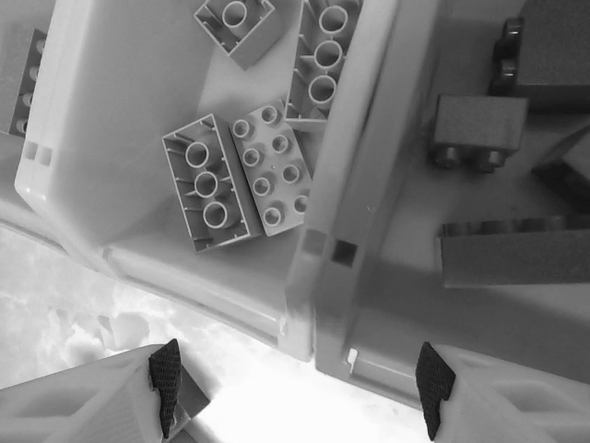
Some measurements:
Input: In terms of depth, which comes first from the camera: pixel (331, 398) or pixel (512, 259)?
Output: Pixel (512, 259).
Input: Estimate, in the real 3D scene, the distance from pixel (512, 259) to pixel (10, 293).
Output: ~31 centimetres.
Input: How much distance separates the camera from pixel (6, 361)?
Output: ~26 centimetres.
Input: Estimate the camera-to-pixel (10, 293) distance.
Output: ~26 centimetres.
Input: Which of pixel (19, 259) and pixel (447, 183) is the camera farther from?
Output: Pixel (19, 259).
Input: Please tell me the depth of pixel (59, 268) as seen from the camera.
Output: ~24 centimetres.
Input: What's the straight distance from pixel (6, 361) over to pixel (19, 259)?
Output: ~7 centimetres.
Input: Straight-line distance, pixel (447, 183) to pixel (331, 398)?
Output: ~12 centimetres.
